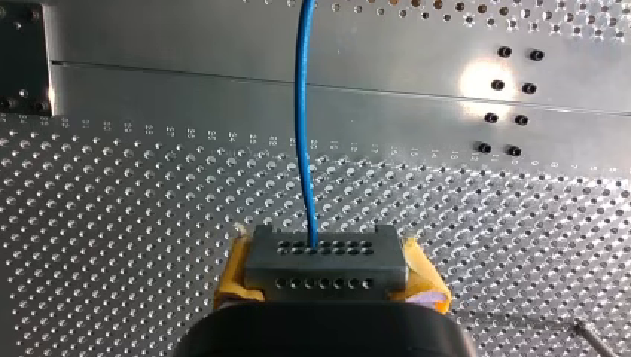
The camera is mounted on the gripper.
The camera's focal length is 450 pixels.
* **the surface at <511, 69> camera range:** 41.9 centimetres
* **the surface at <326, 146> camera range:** 44.0 centimetres
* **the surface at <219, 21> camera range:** 40.5 centimetres
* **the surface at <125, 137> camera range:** 43.7 centimetres
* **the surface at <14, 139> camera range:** 43.6 centimetres
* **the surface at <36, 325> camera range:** 50.0 centimetres
